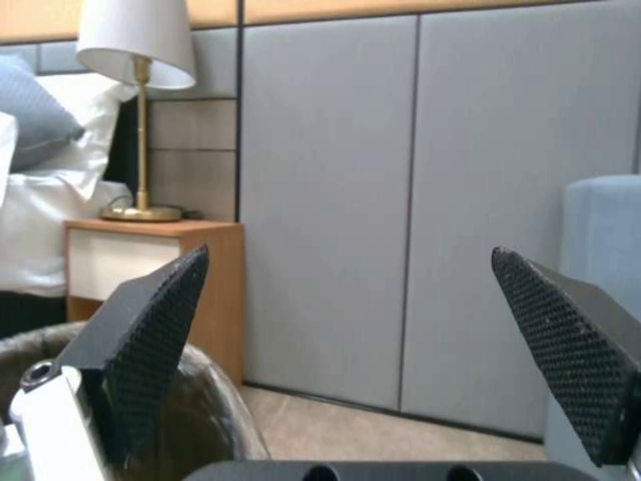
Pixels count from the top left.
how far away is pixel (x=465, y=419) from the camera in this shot 954 millimetres
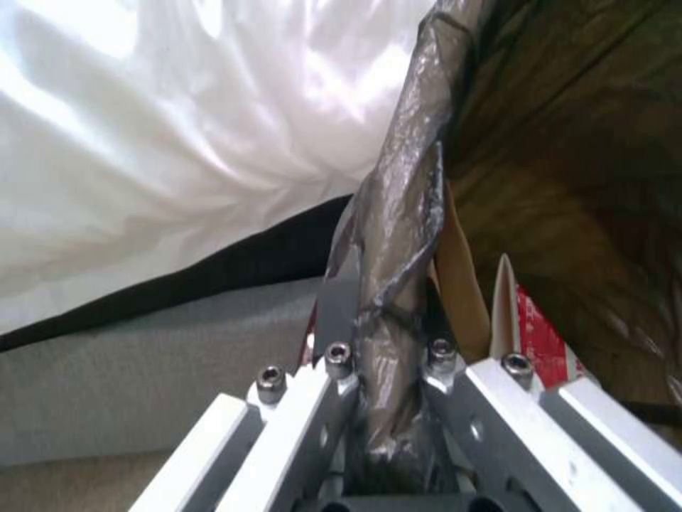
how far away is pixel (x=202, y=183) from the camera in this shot 316 millimetres
